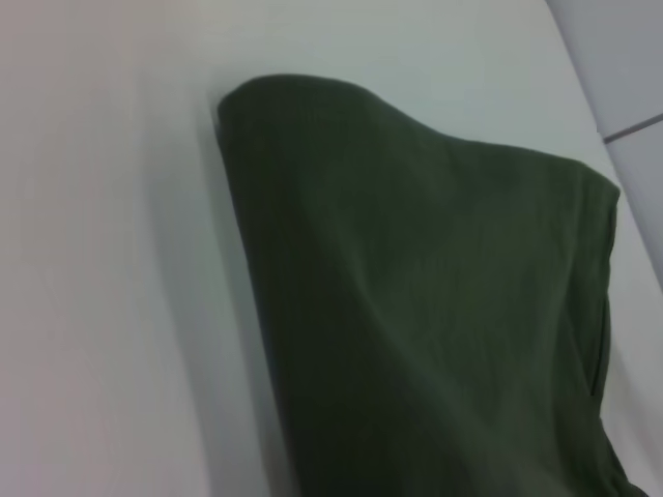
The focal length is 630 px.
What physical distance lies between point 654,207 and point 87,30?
656mm

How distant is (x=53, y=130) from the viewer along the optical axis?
0.190 metres

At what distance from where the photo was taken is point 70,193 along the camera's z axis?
18.7 cm

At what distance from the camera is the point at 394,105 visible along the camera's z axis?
1.180 feet

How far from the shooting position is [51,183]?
0.603 feet

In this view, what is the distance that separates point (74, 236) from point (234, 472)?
86 millimetres

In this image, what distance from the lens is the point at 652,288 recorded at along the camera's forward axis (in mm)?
658

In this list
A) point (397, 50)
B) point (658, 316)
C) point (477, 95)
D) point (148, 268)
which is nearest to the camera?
point (148, 268)

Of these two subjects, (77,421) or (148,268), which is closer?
(77,421)

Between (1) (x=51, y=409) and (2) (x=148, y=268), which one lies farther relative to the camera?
(2) (x=148, y=268)

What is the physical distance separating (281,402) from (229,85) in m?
0.127

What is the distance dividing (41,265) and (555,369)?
299 mm

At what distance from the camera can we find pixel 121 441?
173 millimetres

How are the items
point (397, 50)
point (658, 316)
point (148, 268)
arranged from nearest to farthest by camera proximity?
point (148, 268), point (397, 50), point (658, 316)

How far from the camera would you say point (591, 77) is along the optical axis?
723mm

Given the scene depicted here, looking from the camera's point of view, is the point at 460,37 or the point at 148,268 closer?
the point at 148,268

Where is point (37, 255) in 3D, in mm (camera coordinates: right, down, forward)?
(-78, 1, 174)

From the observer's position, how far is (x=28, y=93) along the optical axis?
188 mm

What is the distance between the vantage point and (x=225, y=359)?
0.686 feet

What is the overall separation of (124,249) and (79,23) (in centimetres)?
7.9

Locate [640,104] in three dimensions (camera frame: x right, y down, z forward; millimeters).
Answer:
(344, -162, 694)

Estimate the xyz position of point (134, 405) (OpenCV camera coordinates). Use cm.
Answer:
(-5.4, 4.3, 17.9)

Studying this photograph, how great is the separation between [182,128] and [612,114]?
62.0 centimetres
